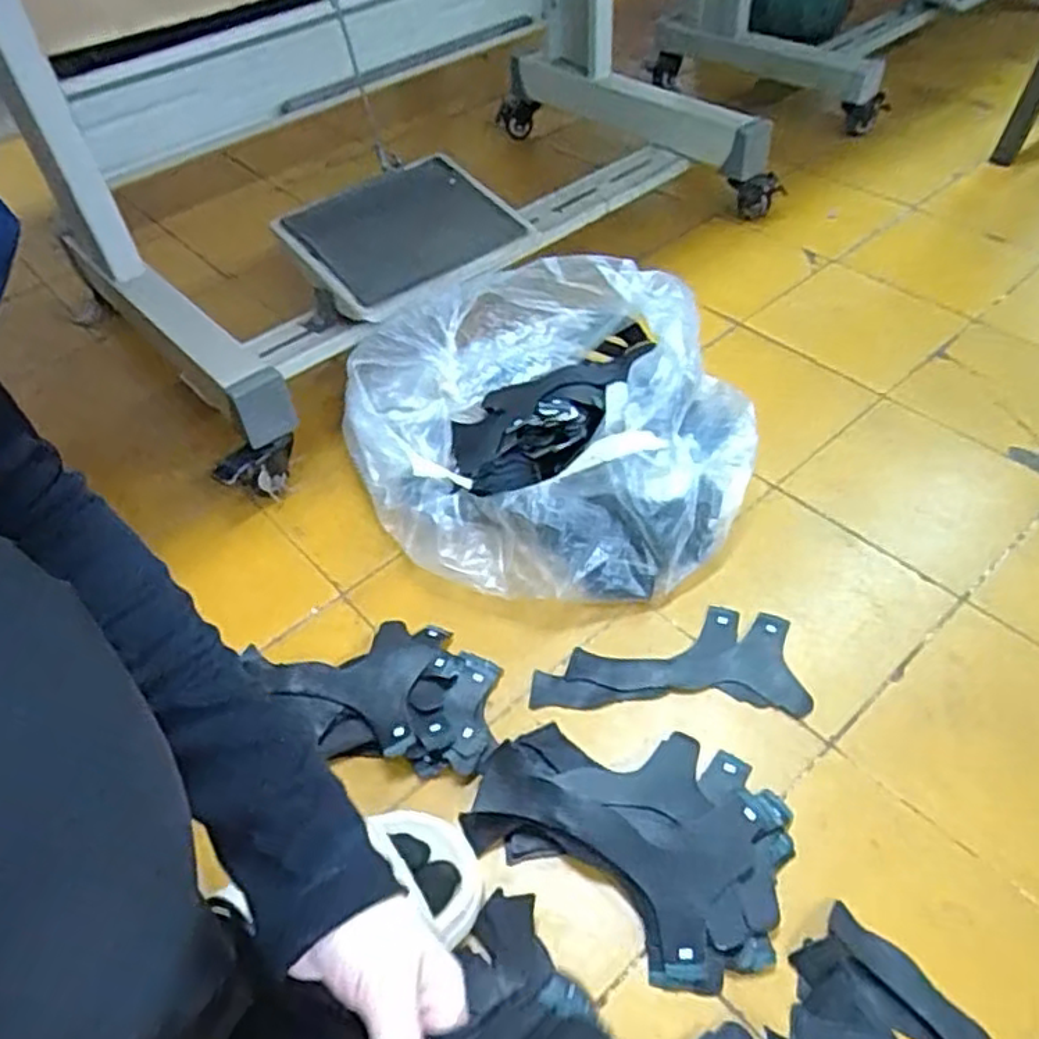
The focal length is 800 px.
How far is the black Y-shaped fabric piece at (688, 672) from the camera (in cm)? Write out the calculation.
Endpoints: (530, 686), (812, 697)
True size ≈ 24.6 cm
Size in the image = √((812 - 530)² + (697 - 686)²) = 282 px
Depth = focal length × true size / size in the image = 800 × 24.6 / 282 = 69.8 cm
